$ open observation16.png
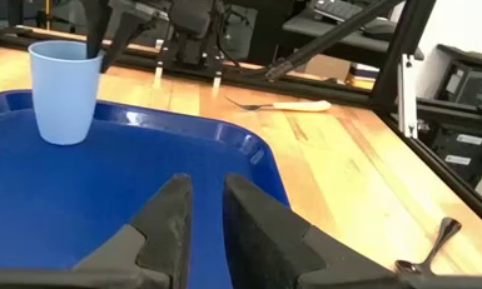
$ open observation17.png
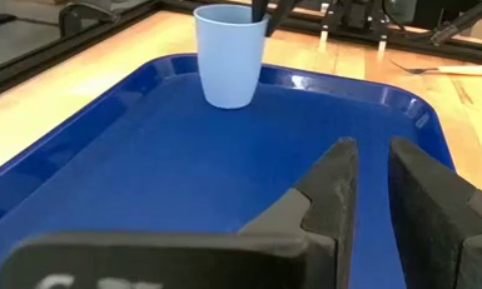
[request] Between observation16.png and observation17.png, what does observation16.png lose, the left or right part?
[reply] left
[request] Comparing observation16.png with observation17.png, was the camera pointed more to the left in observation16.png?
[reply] no
